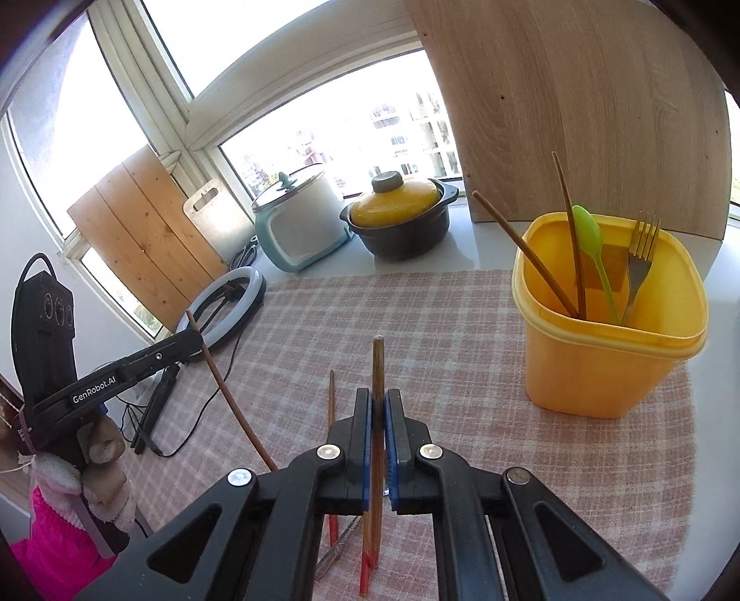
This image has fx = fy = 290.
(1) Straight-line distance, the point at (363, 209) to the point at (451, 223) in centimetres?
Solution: I get 16.1 centimetres.
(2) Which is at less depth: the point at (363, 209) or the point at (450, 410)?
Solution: It looks like the point at (450, 410) is nearer.
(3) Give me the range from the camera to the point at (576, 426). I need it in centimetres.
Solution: 19.6 centimetres, roughly.
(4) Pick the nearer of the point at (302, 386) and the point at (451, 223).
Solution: The point at (302, 386) is closer.
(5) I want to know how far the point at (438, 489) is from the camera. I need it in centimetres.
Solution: Somewhere near 6.5 centimetres.
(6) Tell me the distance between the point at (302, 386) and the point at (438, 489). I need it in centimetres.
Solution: About 30.8 centimetres apart.
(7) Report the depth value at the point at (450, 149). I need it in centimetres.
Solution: Estimated at 47.5 centimetres.
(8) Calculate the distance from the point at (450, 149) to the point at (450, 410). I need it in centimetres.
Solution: Roughly 48.4 centimetres.
